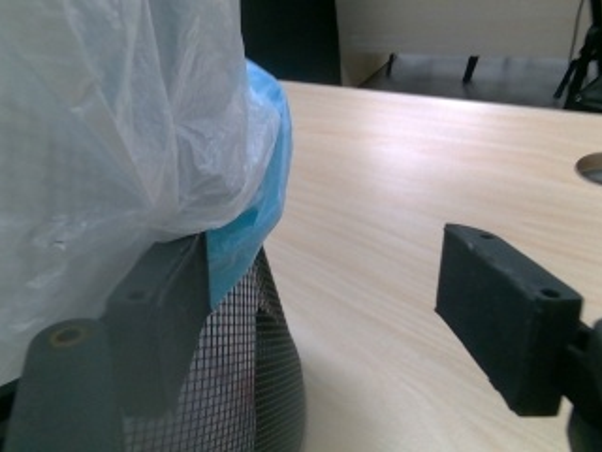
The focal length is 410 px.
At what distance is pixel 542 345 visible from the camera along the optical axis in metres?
0.070

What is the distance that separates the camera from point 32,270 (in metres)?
0.084

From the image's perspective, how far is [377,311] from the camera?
290mm

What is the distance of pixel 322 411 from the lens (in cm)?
24.6

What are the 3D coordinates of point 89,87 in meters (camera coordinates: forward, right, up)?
(0.074, -0.039, 0.025)

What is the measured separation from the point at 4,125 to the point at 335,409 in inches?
8.98

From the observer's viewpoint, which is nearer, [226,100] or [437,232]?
[226,100]

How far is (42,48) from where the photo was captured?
6.9cm

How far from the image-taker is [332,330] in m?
0.287

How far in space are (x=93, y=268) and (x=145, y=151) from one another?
0.029 metres

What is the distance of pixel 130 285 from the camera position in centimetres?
7.5

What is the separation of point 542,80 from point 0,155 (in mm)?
2076

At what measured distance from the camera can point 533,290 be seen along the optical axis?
0.070 m

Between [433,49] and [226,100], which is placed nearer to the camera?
[226,100]

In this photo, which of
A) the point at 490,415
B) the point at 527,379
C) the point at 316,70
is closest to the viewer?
the point at 527,379

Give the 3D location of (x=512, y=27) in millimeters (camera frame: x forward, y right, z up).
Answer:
(1413, 725, 681)

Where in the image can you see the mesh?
(251, 377)
